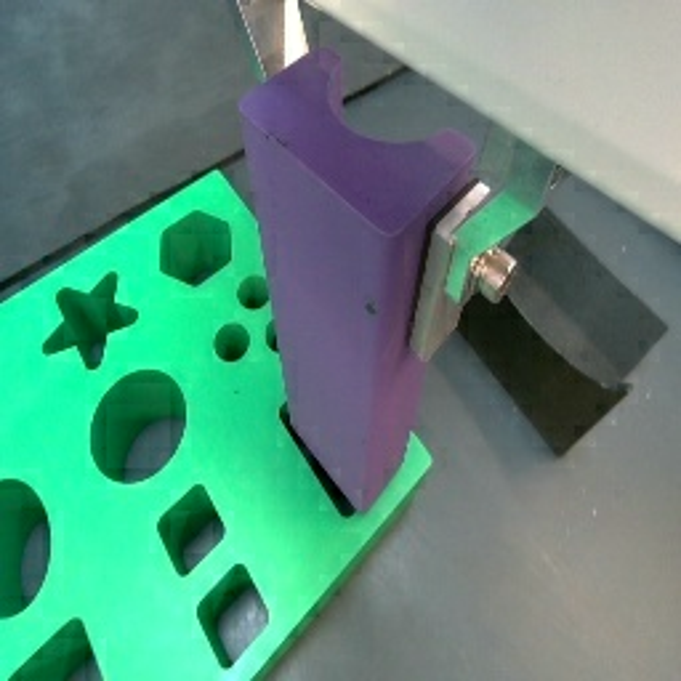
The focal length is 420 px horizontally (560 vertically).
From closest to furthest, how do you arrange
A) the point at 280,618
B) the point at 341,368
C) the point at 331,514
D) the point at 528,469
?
the point at 341,368 < the point at 280,618 < the point at 331,514 < the point at 528,469

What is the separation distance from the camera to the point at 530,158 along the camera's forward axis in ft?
0.287

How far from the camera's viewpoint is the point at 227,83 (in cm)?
38.0

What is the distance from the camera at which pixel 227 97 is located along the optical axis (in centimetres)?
38.1

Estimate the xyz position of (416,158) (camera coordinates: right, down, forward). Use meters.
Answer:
(0.022, -0.037, 0.109)

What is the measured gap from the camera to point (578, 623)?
0.247 metres

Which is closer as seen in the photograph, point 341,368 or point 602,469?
point 341,368

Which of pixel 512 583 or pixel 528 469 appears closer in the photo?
pixel 512 583

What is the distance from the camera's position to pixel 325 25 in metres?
0.415

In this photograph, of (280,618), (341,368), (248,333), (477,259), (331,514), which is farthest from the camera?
(248,333)

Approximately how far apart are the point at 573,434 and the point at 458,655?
0.128 metres

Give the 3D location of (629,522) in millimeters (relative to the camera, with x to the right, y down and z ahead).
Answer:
(196, 89, 273)

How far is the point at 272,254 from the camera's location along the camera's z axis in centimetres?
14.8

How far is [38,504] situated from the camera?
240mm

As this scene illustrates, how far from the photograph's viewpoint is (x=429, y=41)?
0.074 m

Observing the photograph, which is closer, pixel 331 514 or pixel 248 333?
pixel 331 514

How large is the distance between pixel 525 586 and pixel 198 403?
8.47 inches

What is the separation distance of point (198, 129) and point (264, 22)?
0.281 meters

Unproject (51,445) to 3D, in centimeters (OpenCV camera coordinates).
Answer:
(-15.4, 4.2, 22.6)

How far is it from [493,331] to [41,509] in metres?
0.303

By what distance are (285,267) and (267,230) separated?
11 millimetres

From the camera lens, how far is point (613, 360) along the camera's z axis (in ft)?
1.031

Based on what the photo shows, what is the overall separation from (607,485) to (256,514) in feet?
0.780
